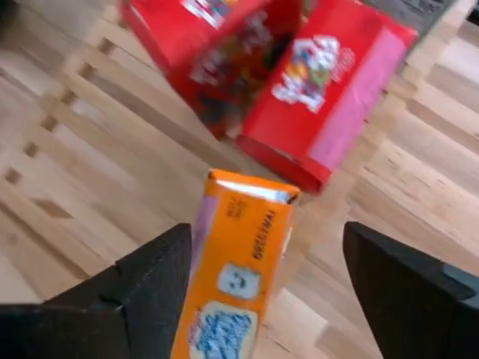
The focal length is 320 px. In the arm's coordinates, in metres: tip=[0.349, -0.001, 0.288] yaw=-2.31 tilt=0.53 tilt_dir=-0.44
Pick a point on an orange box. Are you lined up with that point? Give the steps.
Orange box: at (250, 194)
Going straight down, the gripper lands at: (273, 235)
Offset right in the image: about -0.008 m
Offset up in the image: about 0.015 m
Image right, in the arm's axes = (cos(yaw), sin(yaw)) = (cos(-2.31), sin(-2.31)) = (-0.674, -0.739)
Image up, in the arm's axes = (-sin(yaw), cos(yaw)) = (0.739, -0.674)
Move = offset right * image right + offset up * image up = -0.008 * (-0.674, -0.739) + 0.015 * (0.739, -0.674) = (0.016, -0.004) m
Goal = tip + move = (0.349, -0.001) + (0.016, -0.004) = (0.365, -0.005) m
Length of the move = sqrt(0.016^2 + (-0.004)^2) = 0.016 m
Lined up (within 0.02 m)? 0.016 < 0.02, so yes
